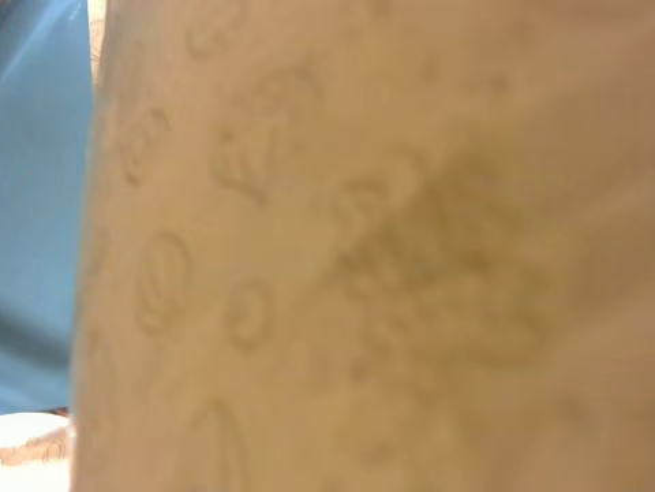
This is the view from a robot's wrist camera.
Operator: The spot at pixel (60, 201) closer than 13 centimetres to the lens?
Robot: Nope
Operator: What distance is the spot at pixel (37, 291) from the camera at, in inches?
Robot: ~10.1 inches
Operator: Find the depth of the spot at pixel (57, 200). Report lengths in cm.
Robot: ~25.3 centimetres
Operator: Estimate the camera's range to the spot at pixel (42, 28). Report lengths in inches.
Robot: ~9.0 inches
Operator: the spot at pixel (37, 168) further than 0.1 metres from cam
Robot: Yep
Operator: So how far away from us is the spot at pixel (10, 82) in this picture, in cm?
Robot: ~23.0 centimetres
